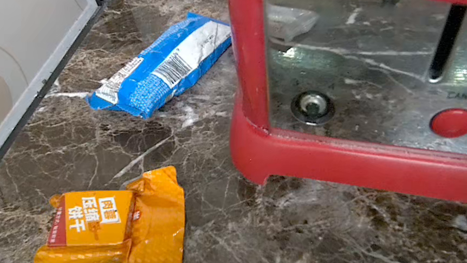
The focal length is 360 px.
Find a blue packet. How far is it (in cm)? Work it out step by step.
Pixel: (169, 66)
Edge pixels: (146, 49), (181, 93)
Size in pixels = sqrt((181 - 146)^2 + (93 - 49)^2) = 56 px
Real size: about 4.3 cm
Depth = focal length * real size / size in pixels = 360 * 4.3 / 56 = 27.6 cm
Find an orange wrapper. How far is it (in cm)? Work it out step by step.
Pixel: (111, 227)
Edge pixels: (55, 217), (184, 226)
Size in pixels = sqrt((184 - 55)^2 + (226 - 217)^2) = 129 px
Real size: about 7.0 cm
Depth = focal length * real size / size in pixels = 360 * 7.0 / 129 = 19.5 cm
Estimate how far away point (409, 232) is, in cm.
18.6
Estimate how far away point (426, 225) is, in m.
0.187
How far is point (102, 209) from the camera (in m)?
0.200
